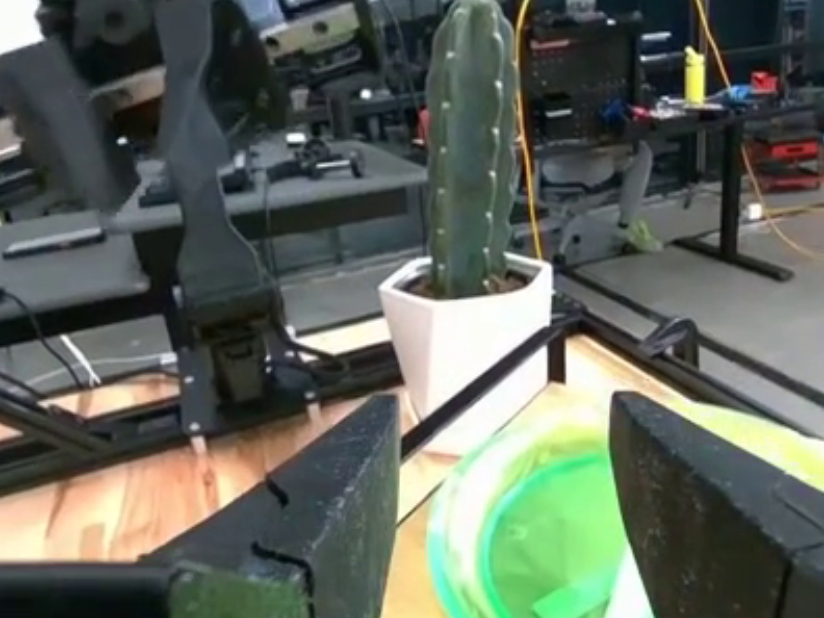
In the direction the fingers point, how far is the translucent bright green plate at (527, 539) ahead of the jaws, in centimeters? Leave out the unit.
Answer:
10.9
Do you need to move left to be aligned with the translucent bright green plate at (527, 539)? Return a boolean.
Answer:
false
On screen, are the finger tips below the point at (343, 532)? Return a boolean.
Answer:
false
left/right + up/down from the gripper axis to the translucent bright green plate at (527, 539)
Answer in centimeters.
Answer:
right by 1.8; down by 11.3
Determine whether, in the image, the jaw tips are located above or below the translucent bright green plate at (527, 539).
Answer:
above
